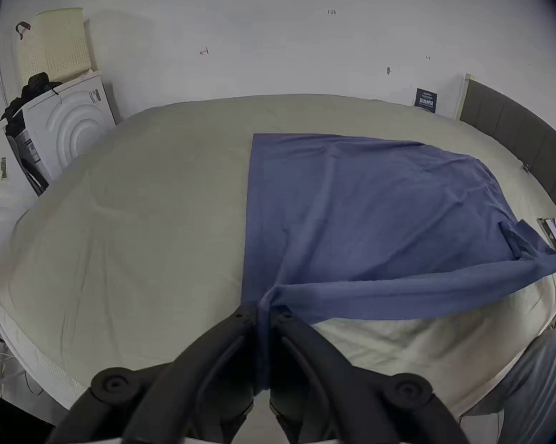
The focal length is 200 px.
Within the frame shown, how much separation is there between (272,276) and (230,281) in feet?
0.15

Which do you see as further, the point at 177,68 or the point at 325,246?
the point at 177,68

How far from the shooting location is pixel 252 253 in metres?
0.23

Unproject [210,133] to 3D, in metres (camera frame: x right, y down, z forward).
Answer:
(-0.181, -0.243, 0.498)

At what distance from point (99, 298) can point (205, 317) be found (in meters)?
0.15

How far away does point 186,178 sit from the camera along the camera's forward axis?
0.34m

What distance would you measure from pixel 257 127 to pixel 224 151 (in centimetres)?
15.3

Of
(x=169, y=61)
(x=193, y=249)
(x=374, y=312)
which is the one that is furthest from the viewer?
(x=169, y=61)

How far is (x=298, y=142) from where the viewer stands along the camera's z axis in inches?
16.26

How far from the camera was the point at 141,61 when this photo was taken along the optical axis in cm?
69.7

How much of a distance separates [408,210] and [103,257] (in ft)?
1.49

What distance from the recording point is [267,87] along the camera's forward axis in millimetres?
899

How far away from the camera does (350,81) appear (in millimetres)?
867

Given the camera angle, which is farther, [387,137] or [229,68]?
[229,68]

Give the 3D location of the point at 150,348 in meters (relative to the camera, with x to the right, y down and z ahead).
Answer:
(-0.125, 0.128, 0.151)

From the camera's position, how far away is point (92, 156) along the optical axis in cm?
49.6

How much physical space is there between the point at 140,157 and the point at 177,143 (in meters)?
0.11

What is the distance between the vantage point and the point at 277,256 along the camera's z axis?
0.23 metres

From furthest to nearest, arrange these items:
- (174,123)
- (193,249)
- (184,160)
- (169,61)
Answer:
(169,61) > (174,123) > (184,160) > (193,249)

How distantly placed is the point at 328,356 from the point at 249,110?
0.75 meters

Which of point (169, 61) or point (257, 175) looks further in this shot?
point (169, 61)

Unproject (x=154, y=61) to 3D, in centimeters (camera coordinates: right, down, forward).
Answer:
(-64.3, -86.2, 71.7)

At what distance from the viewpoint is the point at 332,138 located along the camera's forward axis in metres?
0.43
